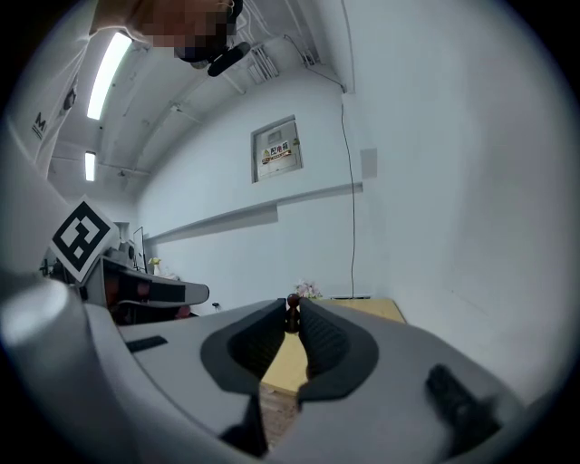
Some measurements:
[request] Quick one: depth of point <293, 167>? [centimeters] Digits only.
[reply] 107.1
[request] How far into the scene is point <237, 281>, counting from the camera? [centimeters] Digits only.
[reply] 146.0
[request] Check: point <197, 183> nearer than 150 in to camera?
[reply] yes
